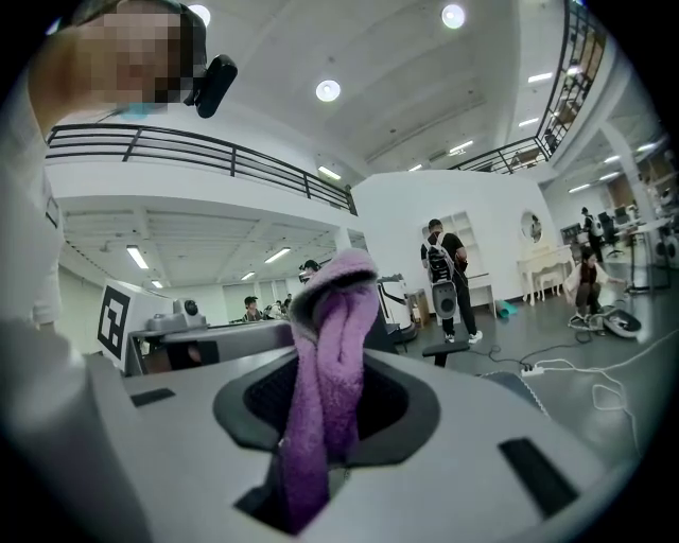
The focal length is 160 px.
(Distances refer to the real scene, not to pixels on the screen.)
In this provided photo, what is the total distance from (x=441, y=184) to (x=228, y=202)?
3346 millimetres

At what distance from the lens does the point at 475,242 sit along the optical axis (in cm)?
202.2

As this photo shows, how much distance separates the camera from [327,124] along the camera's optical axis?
355.7 cm

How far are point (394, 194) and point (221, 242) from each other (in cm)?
353.9

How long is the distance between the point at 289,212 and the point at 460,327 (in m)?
2.94

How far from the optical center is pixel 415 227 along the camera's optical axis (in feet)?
8.94

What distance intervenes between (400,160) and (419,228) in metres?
4.50

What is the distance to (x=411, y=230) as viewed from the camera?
2783 mm

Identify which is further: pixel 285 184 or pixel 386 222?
pixel 386 222

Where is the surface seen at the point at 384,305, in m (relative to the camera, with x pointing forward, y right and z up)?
(2.141, 0.734, -0.499)

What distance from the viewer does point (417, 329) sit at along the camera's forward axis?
2.32 m

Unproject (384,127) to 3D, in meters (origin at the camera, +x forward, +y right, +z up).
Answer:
(3.804, 1.614, 4.380)

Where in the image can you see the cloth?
(330, 371)

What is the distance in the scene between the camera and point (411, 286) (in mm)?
2857

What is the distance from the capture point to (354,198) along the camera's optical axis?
3610mm

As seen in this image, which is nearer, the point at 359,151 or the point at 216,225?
the point at 216,225

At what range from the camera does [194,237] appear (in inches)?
87.77

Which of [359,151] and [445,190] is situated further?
[359,151]
